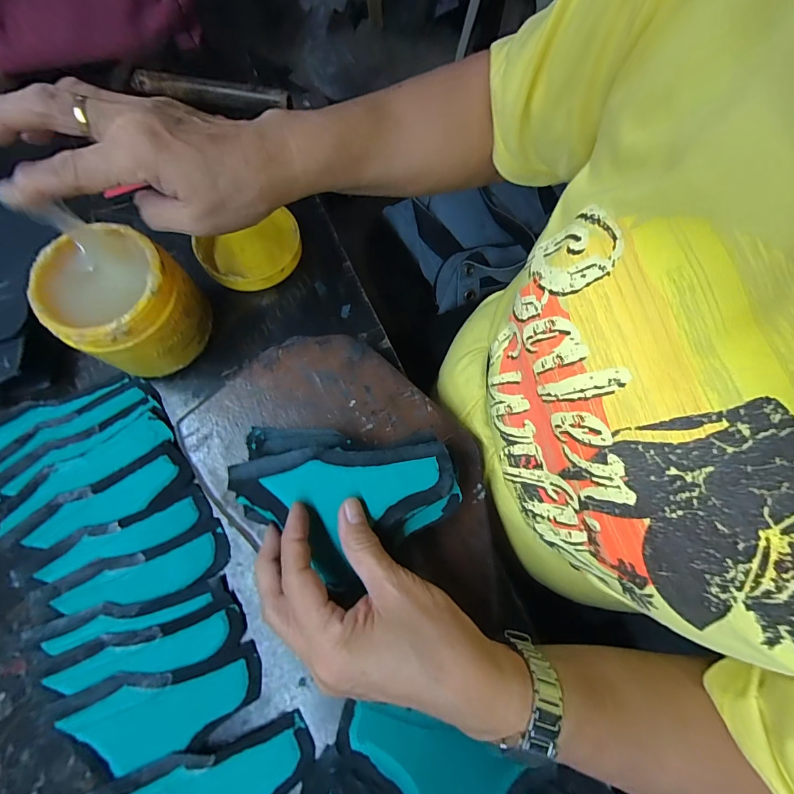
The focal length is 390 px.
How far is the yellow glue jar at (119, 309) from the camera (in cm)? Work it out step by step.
Edge pixels: (37, 255), (208, 341)
Real size: about 14.8 cm
Apparent size = sqrt((208 - 37)^2 + (341 - 255)^2) = 191 px
Depth = focal length * real size / apparent size = 390 * 14.8 / 191 = 30.2 cm
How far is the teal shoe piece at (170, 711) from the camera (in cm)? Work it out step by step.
Edge pixels: (62, 731), (253, 647)
Real size: about 14.2 cm
Apparent size = sqrt((253 - 62)^2 + (731 - 647)^2) = 209 px
Depth = focal length * real size / apparent size = 390 * 14.2 / 209 = 26.5 cm
